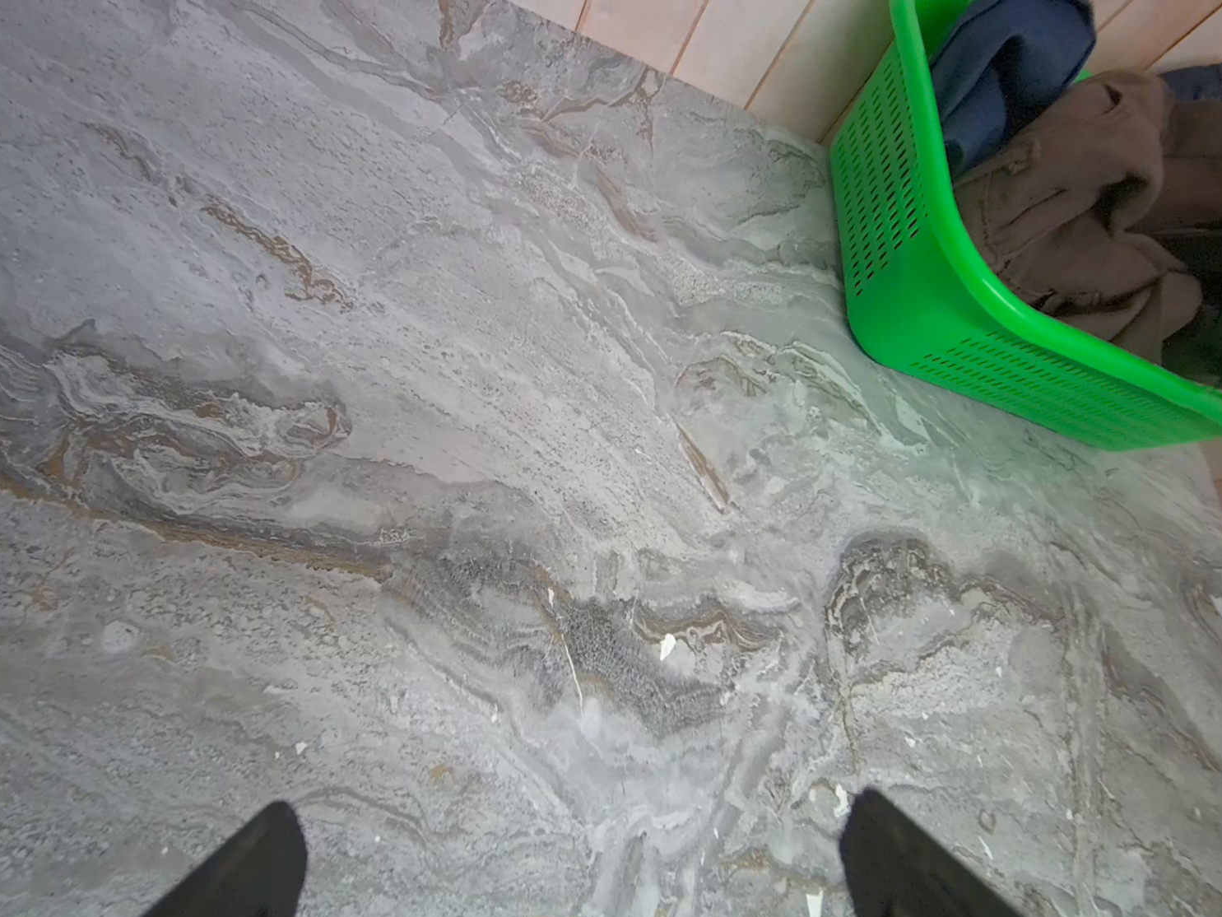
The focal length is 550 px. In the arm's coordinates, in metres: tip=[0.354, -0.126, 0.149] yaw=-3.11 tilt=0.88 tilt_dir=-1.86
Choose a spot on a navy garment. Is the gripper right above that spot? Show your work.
Navy garment: at (1018, 46)
Where the gripper would land: (438, 774)
Offset right in the picture ≈ 0.267 m
Offset up in the picture ≈ 0.340 m
Picture right, in the arm's axes = (cos(yaw), sin(yaw)) = (cos(-3.11), sin(-3.11)) = (-1.000, -0.032)
Picture up, in the arm's axes = (-sin(yaw), cos(yaw)) = (0.032, -1.000)
Move = offset right · picture right + offset up · picture up = 0.267 · (-1.000, -0.032) + 0.340 · (0.032, -1.000) = (-0.256, -0.349) m
Goal = tip + move = (0.354, -0.126) + (-0.256, -0.349) = (0.098, -0.475) m
Length of the move = √((-0.256)² + (-0.349)²) = 0.433 m
Lined up (within 0.02 m)? 0.433 ≥ 0.02, so no
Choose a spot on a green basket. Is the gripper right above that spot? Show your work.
Green basket: at (941, 323)
Where the gripper would land: (438, 774)
Offset right in the picture ≈ 0.262 m
Offset up in the picture ≈ 0.219 m
Picture right, in the arm's axes = (cos(yaw), sin(yaw)) = (cos(-3.11), sin(-3.11)) = (-1.000, -0.032)
Picture up, in the arm's axes = (-sin(yaw), cos(yaw)) = (0.032, -1.000)
Move = offset right · picture right + offset up · picture up = 0.262 · (-1.000, -0.032) + 0.219 · (0.032, -1.000) = (-0.255, -0.227) m
Goal = tip + move = (0.354, -0.126) + (-0.255, -0.227) = (0.099, -0.353) m
Length of the move = √((-0.255)² + (-0.227)²) = 0.341 m
Lined up (within 0.02 m)? 0.341 ≥ 0.02, so no
